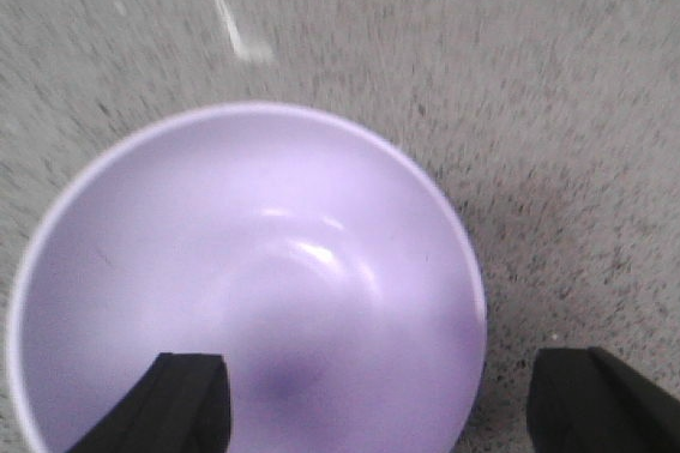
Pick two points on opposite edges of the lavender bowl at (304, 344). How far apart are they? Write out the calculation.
Actual size: about 12.7 cm
Edge pixels: (45, 219), (464, 422)
Size in pixels = sqrt((464 - 45)^2 + (422 - 219)^2) = 466 px
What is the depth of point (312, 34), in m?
0.250
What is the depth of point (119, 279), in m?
0.182
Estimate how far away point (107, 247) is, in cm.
17.6
